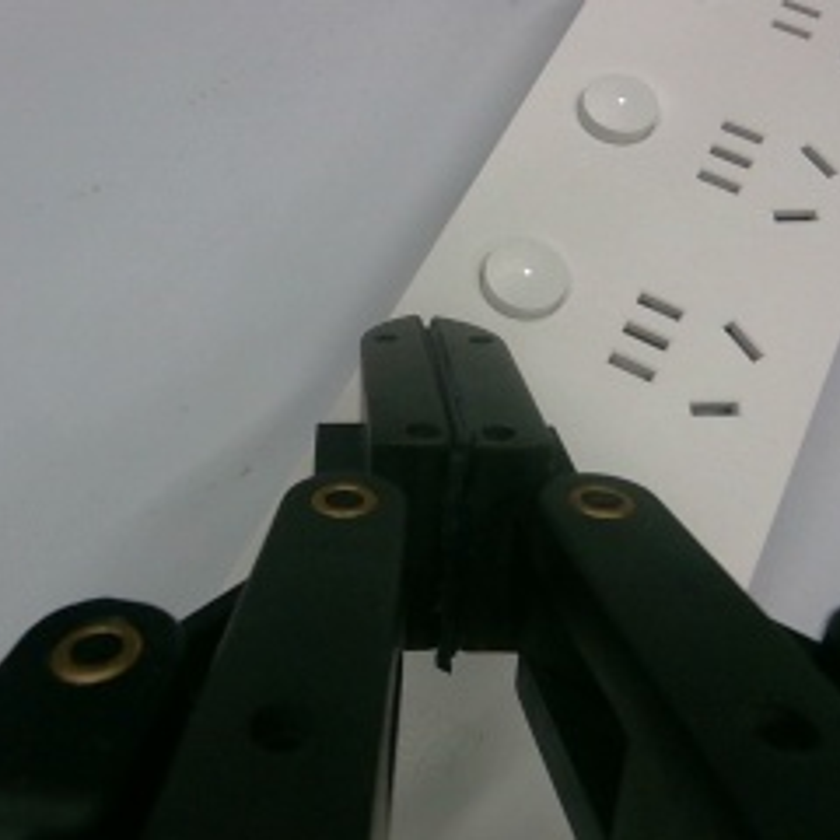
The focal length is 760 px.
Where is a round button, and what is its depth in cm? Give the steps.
Pixel: (523, 278)
Endpoints: (493, 248), (555, 310)
Size in pixels = sqrt((555 - 493)**2 + (310 - 248)**2) = 88 px
Actual size ~ 1.5 cm
Depth = focal length * actual size / size in pixels = 760 * 1.5 / 88 = 13.0 cm
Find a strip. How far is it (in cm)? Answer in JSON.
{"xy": [715, 225], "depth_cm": 13.6}
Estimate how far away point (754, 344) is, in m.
0.127
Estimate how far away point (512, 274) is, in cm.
13.1
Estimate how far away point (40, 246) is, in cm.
17.3
